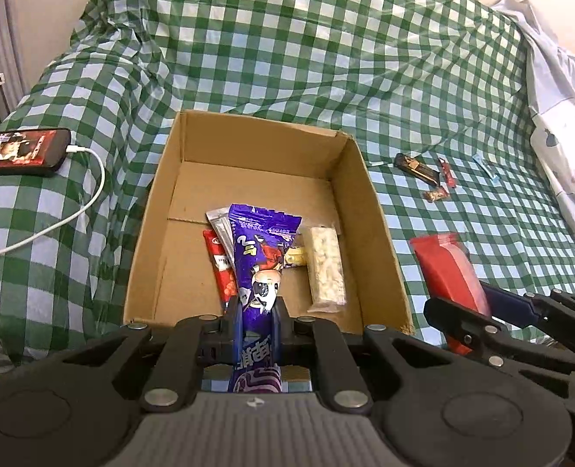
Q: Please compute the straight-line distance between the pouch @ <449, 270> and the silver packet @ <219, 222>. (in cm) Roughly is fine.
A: 33
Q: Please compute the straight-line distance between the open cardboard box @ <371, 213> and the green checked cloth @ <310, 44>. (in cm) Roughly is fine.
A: 46
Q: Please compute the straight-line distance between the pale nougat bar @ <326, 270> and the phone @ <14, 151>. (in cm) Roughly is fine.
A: 42
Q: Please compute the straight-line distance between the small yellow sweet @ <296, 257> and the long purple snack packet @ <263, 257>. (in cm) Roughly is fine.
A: 29
